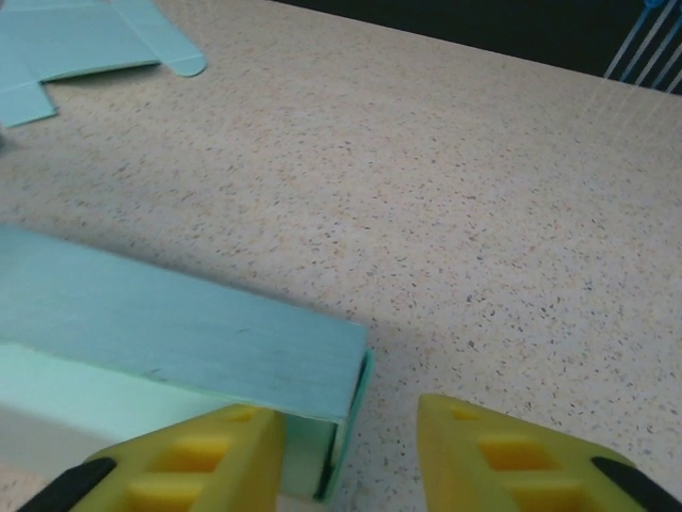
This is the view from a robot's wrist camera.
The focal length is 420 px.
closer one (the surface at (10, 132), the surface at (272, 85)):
The surface at (10, 132)
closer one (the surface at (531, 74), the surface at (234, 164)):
The surface at (234, 164)
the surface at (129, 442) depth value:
0.07 m
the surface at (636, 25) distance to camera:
0.45 m
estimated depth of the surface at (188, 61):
0.39 m
